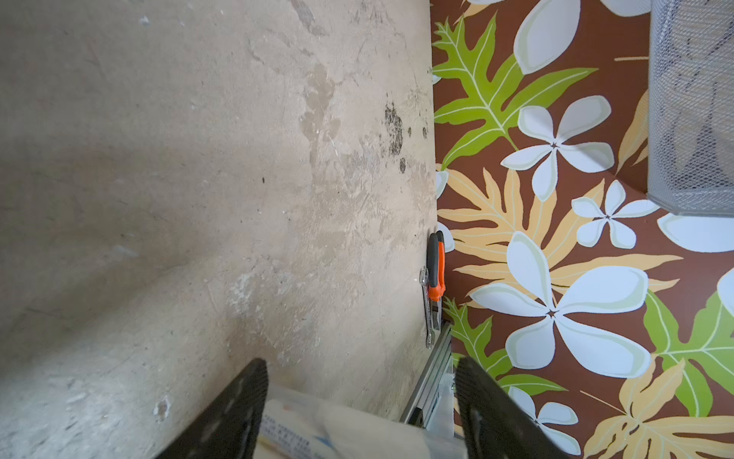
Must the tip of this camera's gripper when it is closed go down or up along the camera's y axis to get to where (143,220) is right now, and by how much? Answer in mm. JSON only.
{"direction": "up", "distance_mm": 53}

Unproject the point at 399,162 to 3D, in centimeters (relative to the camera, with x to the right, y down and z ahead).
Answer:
(4.4, -7.7, 32.8)

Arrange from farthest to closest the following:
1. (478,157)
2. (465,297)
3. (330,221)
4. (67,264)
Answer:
(465,297)
(478,157)
(330,221)
(67,264)

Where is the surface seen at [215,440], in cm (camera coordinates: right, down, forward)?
(-3.6, 4.8, 6.2)

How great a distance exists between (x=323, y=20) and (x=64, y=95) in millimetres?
171

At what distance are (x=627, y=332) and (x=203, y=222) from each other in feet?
1.96

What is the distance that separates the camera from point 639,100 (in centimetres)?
34.9

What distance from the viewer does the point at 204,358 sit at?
0.14 m

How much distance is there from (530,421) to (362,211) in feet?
0.69

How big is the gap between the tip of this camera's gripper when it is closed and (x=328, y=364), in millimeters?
149

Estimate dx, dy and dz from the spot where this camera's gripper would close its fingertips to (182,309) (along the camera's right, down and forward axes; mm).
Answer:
(-91, -12, 32)

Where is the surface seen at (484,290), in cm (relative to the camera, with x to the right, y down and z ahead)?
(24.4, 12.2, 52.6)

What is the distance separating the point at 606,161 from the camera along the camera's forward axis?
1.248 ft

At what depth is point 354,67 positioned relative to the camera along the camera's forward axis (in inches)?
9.40

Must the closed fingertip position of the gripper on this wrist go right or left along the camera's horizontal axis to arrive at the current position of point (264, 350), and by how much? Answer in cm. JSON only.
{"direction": "left", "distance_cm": 6.6}

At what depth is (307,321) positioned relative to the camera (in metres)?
0.20

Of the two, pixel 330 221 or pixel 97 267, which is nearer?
pixel 97 267

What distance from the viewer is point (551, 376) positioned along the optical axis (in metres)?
0.49

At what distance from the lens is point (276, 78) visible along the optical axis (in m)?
0.17

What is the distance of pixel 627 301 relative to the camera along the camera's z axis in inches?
15.84

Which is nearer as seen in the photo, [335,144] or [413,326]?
[335,144]

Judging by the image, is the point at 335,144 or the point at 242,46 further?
the point at 335,144

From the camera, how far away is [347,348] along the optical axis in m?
0.25

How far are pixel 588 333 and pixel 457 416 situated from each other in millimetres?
361

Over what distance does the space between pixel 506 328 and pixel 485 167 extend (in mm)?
305

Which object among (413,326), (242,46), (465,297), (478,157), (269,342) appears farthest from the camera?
(465,297)

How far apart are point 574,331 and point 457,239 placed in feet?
0.80
